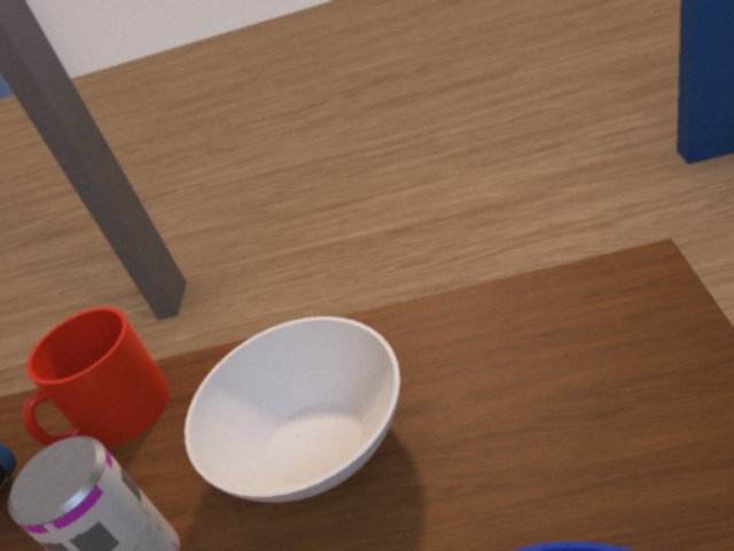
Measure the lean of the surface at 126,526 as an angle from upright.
about 0 degrees
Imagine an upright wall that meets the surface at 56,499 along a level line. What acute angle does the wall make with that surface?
about 89 degrees
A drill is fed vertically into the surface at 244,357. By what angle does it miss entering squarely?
about 70 degrees
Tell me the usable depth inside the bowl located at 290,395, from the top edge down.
about 6.0 cm
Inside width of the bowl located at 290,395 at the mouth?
about 16.5 cm
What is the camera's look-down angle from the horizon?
about 38 degrees
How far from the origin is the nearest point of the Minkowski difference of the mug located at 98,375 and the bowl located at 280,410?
about 8.1 cm
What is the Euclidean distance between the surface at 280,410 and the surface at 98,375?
about 15.6 cm
